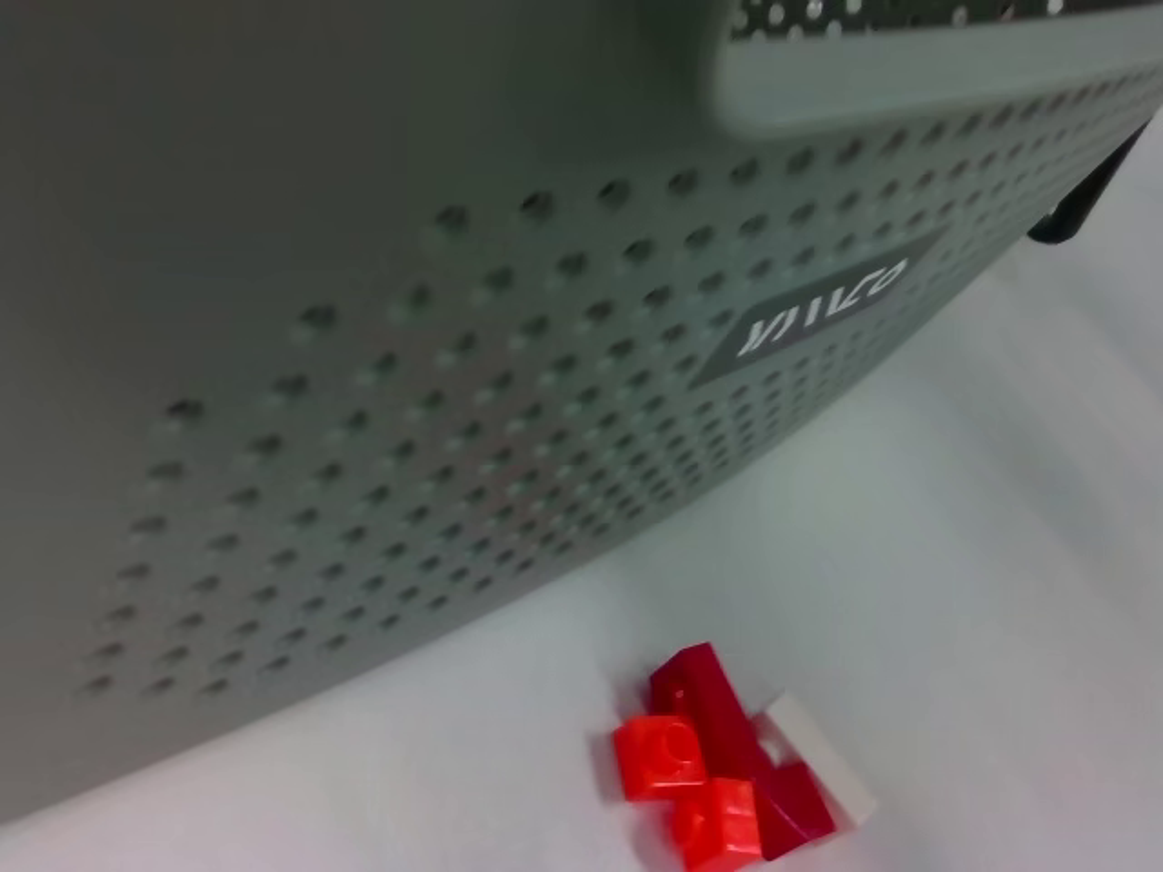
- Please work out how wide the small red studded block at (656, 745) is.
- 1.7 centimetres.
